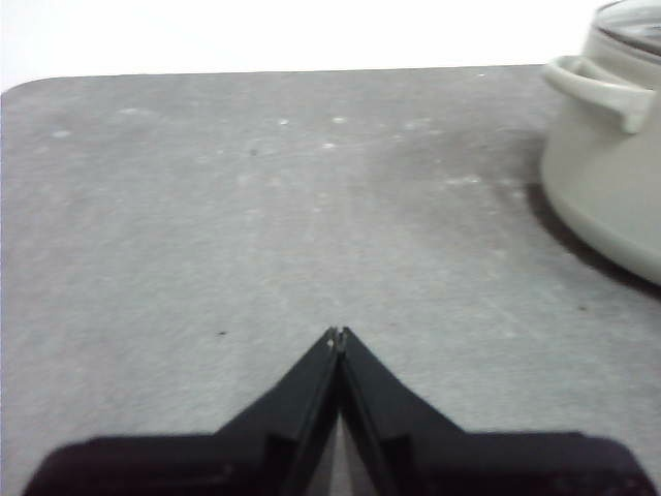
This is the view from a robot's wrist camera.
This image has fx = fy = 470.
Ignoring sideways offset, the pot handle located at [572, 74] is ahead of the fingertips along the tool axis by 17.0 centimetres.
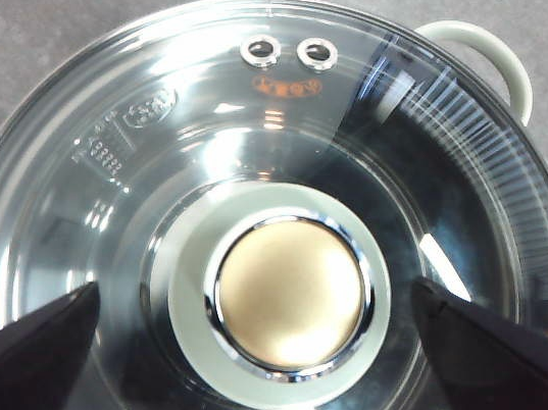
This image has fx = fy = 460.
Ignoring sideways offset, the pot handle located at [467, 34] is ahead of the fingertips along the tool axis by 12.3 centimetres.
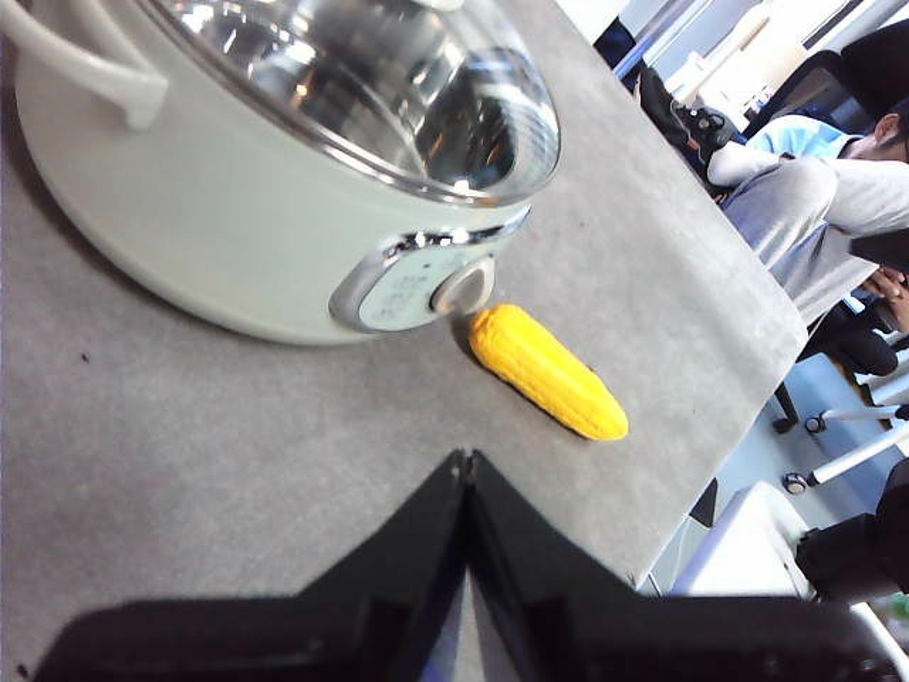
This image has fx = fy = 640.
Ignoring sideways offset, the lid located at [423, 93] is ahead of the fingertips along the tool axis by 33.1 centimetres.
